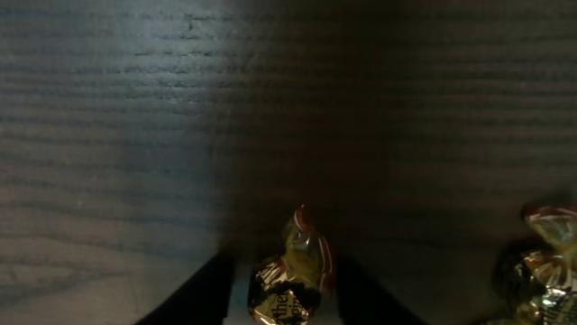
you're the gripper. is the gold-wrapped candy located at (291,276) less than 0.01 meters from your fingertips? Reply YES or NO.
NO

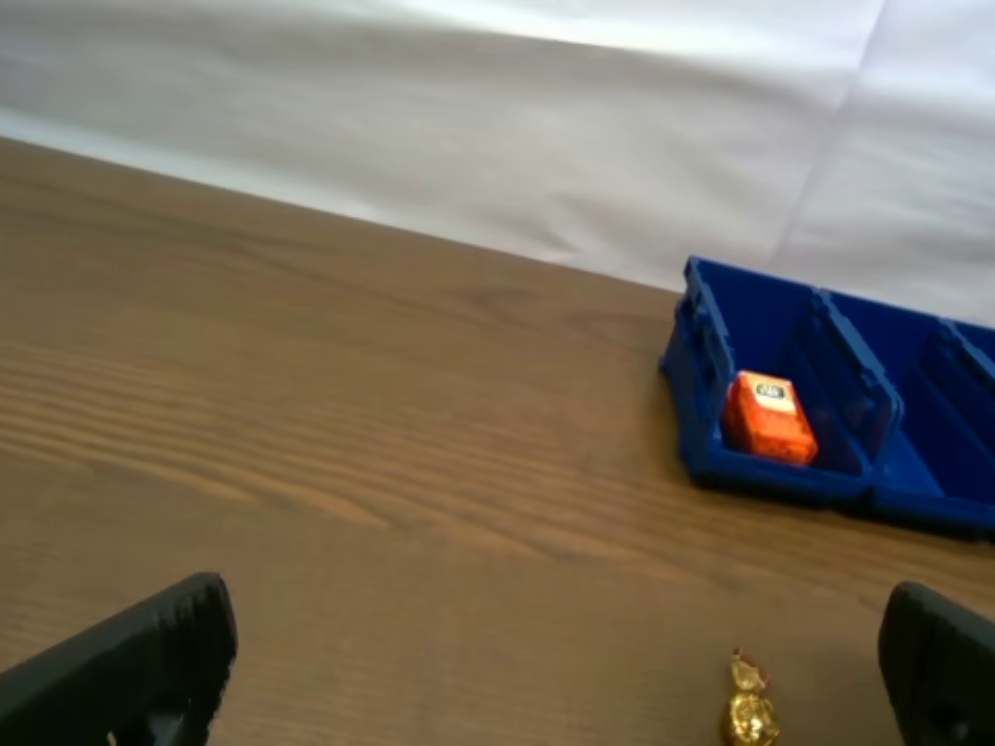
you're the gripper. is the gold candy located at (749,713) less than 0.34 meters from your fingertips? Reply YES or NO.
YES

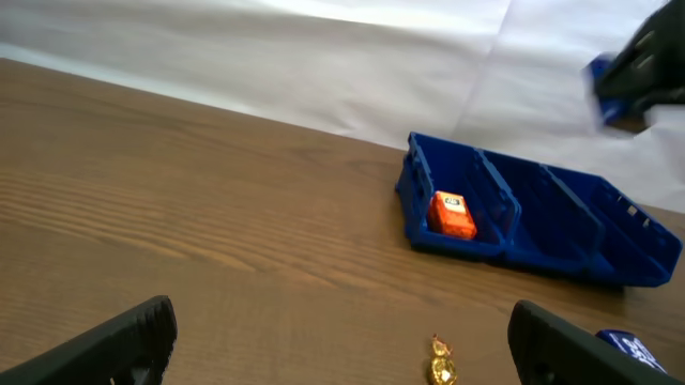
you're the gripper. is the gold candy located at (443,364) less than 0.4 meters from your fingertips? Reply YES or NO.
YES

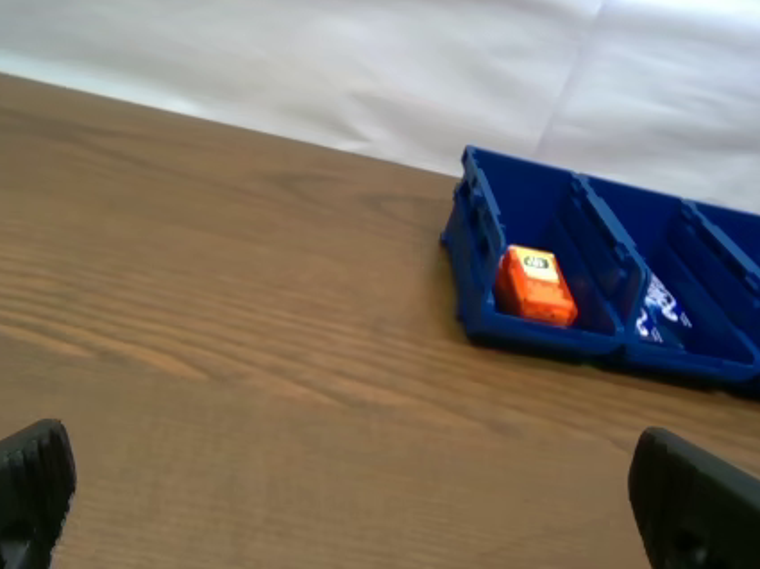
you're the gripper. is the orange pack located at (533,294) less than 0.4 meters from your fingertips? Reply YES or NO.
YES

